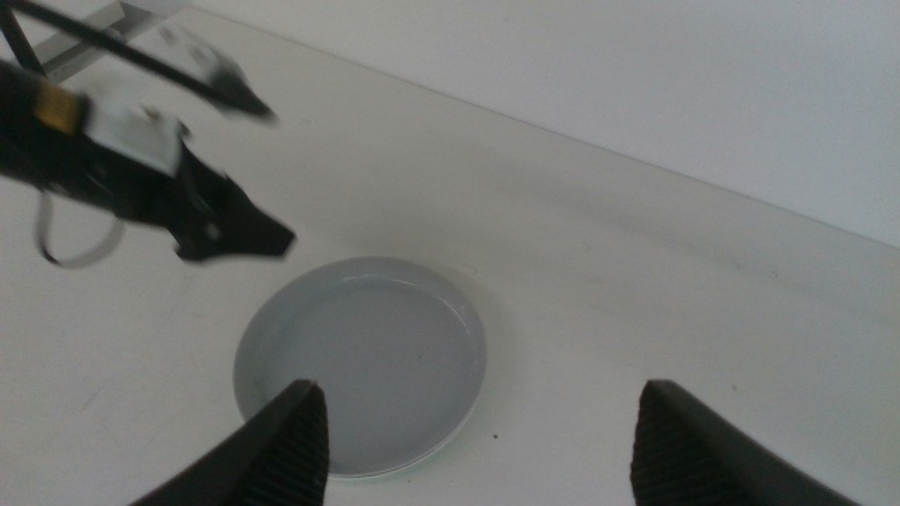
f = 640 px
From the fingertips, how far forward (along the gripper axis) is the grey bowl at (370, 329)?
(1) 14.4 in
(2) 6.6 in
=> 1
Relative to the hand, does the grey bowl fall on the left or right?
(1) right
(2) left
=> 2
